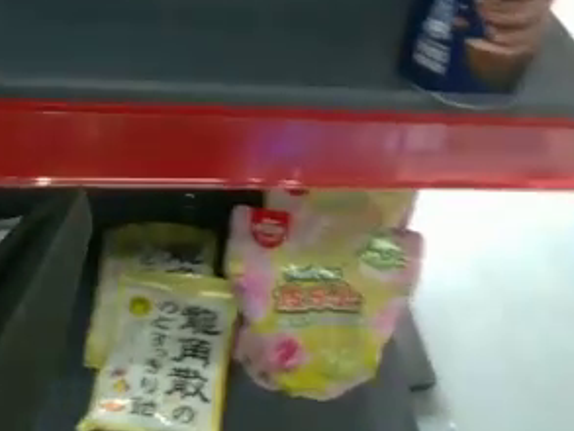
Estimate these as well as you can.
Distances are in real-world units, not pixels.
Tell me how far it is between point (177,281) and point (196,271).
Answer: 0.027 m.
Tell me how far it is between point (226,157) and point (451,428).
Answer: 1.022 m.
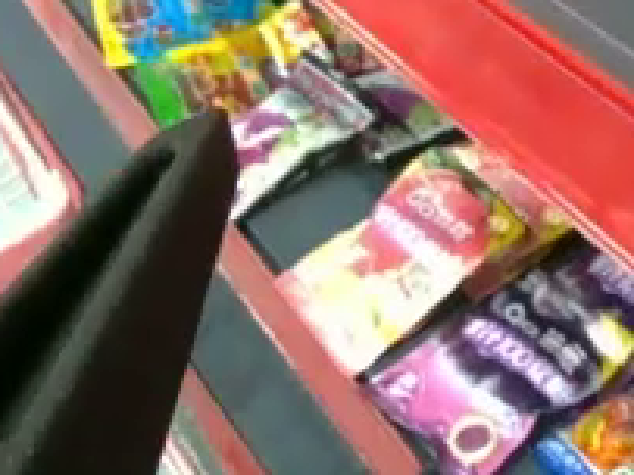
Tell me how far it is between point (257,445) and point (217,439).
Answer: 0.047 m.
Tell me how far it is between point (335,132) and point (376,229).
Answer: 0.111 m.
